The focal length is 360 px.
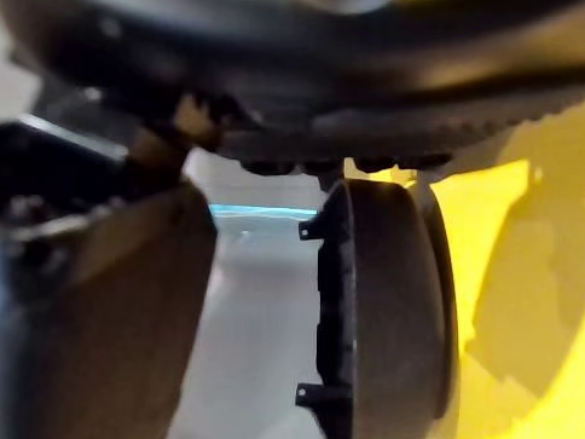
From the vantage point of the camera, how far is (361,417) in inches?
4.40

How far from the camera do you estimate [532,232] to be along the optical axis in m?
0.10

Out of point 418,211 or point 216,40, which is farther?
point 418,211

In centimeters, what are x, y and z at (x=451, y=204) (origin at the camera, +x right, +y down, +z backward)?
(5.8, -0.5, -13.1)

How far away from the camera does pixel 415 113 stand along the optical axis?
0.06 m

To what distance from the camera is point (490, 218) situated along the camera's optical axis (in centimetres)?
11.8

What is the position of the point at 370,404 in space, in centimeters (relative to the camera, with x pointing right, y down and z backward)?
(2.4, 5.8, -10.9)

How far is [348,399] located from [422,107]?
13.2 centimetres

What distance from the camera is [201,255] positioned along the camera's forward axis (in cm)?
7.6

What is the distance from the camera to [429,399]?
11.5 cm

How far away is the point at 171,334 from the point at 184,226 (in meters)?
0.02

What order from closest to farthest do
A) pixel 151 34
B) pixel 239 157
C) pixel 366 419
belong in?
pixel 151 34, pixel 239 157, pixel 366 419

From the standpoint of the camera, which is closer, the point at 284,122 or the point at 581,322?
the point at 284,122

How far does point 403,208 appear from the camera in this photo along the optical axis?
0.422 feet

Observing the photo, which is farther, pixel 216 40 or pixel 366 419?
pixel 366 419

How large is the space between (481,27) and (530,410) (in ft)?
0.35

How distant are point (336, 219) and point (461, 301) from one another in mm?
75

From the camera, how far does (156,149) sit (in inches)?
2.40

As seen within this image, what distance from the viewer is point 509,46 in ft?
0.17

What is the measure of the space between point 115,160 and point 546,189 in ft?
0.35

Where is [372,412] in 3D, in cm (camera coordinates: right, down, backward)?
(2.5, 6.1, -11.0)

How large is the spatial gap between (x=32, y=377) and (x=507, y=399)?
0.401 ft

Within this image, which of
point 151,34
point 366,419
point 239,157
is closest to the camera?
point 151,34
